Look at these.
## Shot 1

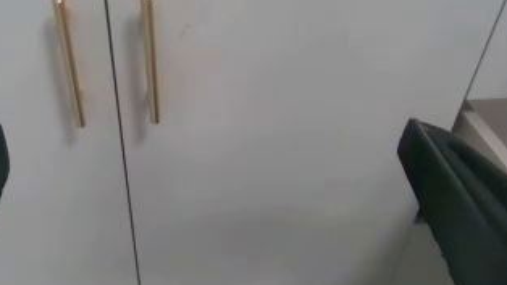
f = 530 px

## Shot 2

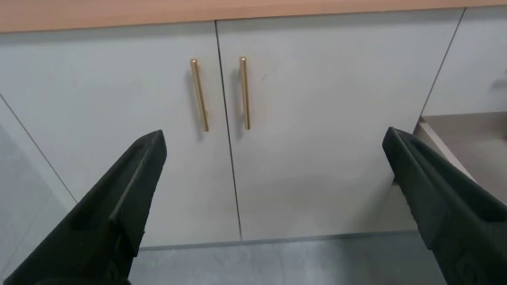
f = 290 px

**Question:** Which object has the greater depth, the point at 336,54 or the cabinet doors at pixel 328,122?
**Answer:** The cabinet doors at pixel 328,122.

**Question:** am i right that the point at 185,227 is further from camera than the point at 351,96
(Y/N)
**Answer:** Y.

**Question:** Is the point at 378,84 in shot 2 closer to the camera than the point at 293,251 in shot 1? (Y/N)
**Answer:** Y.

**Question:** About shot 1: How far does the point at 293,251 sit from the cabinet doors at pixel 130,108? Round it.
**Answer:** 36 centimetres.

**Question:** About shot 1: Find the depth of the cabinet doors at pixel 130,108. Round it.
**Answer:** 55 centimetres.

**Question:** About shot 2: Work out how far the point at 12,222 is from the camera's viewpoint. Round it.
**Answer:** 54 centimetres.

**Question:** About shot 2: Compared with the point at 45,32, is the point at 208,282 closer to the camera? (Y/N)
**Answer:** N.

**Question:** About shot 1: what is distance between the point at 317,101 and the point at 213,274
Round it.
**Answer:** 33 centimetres.

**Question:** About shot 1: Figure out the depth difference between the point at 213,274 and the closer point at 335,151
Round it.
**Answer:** 12 centimetres.

